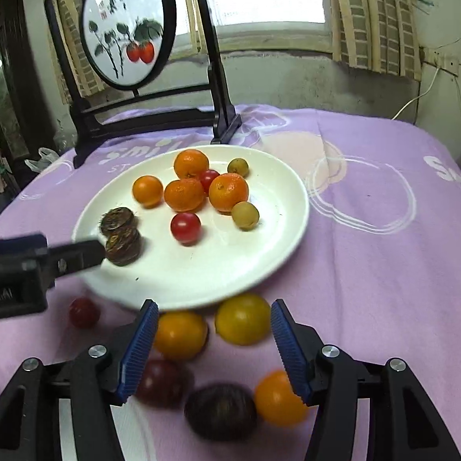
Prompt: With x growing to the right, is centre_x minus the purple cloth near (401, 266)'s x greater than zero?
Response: no

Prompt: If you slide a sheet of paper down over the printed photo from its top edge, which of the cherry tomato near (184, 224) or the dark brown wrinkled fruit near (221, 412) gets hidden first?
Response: the cherry tomato

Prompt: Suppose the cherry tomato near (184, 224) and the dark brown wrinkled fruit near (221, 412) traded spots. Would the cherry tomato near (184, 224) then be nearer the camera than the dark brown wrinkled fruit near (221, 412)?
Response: yes

